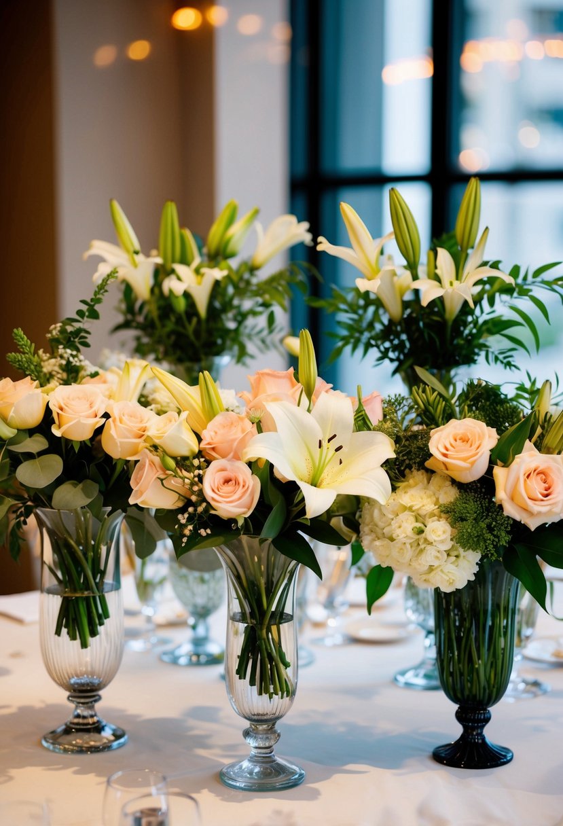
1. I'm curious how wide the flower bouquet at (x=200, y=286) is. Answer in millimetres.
Roughly 294 mm.
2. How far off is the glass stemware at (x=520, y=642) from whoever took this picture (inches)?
Roughly 70.4 in.
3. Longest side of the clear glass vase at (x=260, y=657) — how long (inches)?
Roughly 9.9 in.
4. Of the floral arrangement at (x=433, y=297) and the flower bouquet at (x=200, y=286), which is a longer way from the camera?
The flower bouquet.
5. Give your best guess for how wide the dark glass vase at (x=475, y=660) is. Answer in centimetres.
Roughly 7.6 cm.
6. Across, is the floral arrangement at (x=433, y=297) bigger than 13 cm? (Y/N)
Y.
